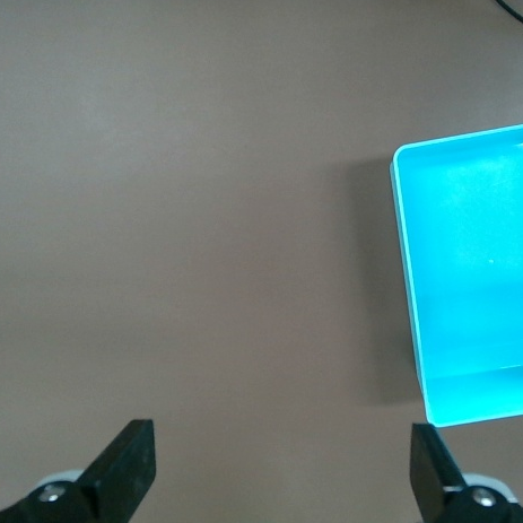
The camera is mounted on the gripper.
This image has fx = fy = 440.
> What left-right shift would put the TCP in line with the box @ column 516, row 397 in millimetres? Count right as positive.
+257
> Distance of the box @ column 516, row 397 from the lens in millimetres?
524
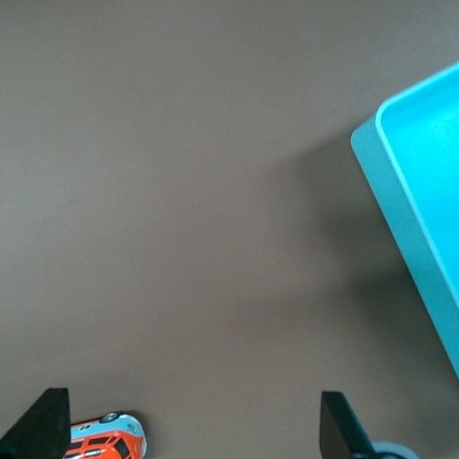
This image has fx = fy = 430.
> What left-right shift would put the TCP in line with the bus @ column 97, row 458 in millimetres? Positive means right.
-99
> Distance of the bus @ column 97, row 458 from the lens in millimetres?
367
